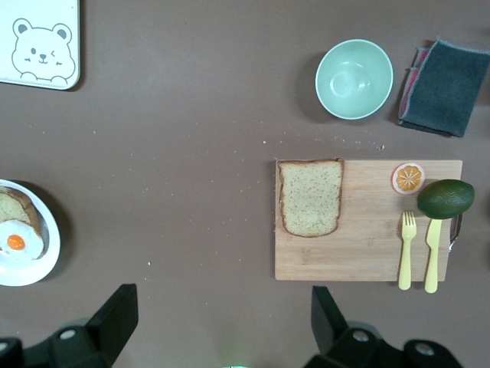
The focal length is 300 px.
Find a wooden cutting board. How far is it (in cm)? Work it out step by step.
Position in the image: (363, 251)
Edges: (368, 160), (368, 280)
Span in the image = 280 - 160 = 120 px
Physical span ≈ 23.5 cm
Distance from the camera = focal length · physical span / span in the image = 300 · 23.5 / 120 = 58.8 cm
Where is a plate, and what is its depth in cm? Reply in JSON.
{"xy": [16, 272], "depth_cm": 61.2}
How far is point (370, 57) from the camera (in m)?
0.463
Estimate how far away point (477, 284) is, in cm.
57.7
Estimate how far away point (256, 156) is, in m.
0.549
